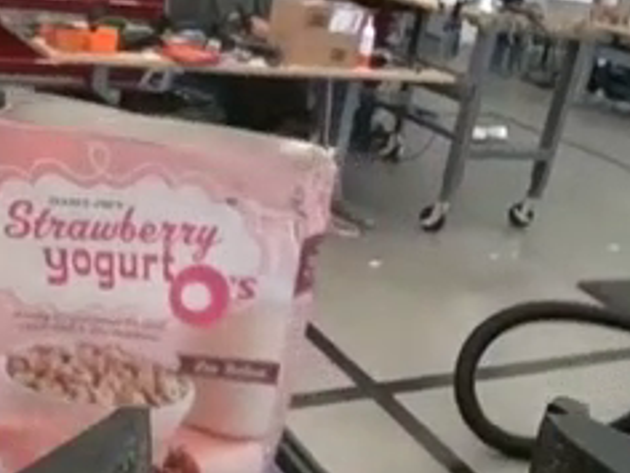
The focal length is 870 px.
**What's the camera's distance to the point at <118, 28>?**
approx. 296.2 centimetres

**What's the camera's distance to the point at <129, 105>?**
approx. 292.0 centimetres

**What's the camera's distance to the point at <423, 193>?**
approx. 409.1 centimetres

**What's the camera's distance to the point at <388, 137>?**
approx. 443.4 centimetres

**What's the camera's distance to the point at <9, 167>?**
approx. 47.1 centimetres

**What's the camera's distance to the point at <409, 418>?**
approx. 224.1 centimetres

